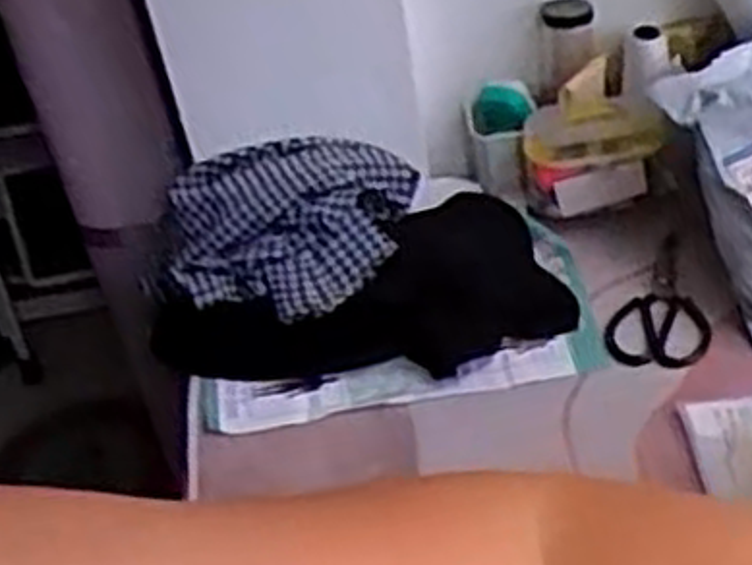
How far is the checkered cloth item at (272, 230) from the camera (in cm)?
127.8
